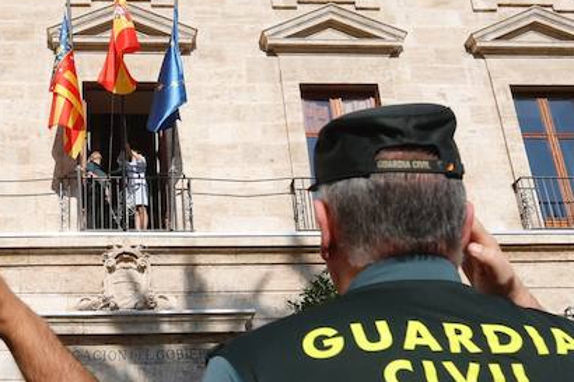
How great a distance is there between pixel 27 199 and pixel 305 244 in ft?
12.4

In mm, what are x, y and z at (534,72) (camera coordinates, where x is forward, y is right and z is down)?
(12235, 3653, -1798)

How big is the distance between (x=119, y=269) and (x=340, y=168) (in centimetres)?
792

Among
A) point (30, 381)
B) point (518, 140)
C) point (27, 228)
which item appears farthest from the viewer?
point (518, 140)

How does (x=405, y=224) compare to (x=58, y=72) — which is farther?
(x=58, y=72)

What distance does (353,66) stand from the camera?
11651 mm

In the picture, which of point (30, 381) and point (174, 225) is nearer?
point (30, 381)

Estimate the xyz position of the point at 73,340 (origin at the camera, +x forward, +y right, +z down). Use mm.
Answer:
(8889, -2613, 1848)

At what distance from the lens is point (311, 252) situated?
33.5 feet

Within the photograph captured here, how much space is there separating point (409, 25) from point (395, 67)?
847 millimetres

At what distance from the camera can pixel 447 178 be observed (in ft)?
6.20

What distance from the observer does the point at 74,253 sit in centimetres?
948

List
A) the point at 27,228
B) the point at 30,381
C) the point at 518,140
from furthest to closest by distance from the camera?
the point at 518,140 → the point at 27,228 → the point at 30,381

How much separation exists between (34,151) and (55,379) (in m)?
8.95

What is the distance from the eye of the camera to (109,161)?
1150 centimetres

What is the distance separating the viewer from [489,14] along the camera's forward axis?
41.3 feet

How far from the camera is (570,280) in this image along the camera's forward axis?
35.6 feet

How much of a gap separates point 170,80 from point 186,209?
1.75 m

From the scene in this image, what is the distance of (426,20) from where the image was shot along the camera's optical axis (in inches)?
485

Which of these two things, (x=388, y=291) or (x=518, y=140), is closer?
(x=388, y=291)

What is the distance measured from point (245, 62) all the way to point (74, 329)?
4794 mm

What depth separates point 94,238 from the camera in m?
9.56

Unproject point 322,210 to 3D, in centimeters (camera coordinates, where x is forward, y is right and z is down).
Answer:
(192, 8, 5)
